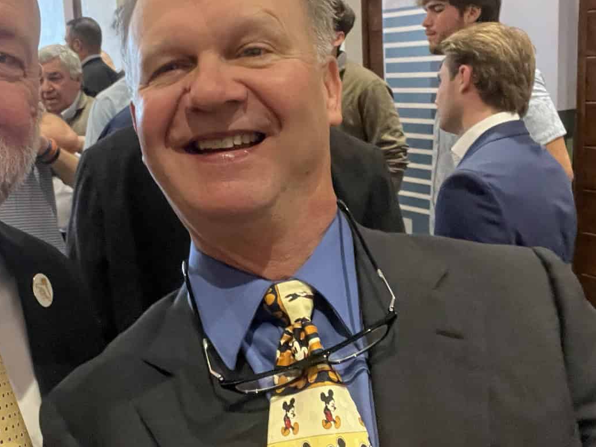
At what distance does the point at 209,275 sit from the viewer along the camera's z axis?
41.5 inches

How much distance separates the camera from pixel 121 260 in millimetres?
1749

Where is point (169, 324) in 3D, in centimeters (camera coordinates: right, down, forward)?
(-19, 15, 103)

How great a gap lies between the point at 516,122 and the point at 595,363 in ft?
4.33

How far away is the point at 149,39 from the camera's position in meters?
1.00

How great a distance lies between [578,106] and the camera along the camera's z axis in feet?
11.4

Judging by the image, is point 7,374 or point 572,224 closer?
point 7,374

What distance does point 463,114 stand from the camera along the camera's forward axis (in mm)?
2315

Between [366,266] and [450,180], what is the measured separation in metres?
1.05

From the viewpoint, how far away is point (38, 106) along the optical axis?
1.20 metres

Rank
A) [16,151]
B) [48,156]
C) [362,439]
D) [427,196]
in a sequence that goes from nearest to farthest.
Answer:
[362,439] → [16,151] → [48,156] → [427,196]

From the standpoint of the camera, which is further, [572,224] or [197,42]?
[572,224]

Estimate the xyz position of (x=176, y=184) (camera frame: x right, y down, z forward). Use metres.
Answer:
(-0.17, -0.06, 1.00)

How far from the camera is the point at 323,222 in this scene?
1087 millimetres

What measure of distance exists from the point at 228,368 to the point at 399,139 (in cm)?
261

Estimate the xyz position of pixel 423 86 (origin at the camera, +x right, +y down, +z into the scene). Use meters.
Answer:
(0.70, -0.78, 4.17)

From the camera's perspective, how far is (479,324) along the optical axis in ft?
3.37

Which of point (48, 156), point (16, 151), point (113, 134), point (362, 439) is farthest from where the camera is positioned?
point (48, 156)

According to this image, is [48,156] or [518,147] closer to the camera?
[518,147]

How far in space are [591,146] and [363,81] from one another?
1.07m

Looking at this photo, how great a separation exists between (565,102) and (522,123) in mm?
1373

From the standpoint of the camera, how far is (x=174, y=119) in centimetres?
99

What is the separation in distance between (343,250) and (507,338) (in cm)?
25
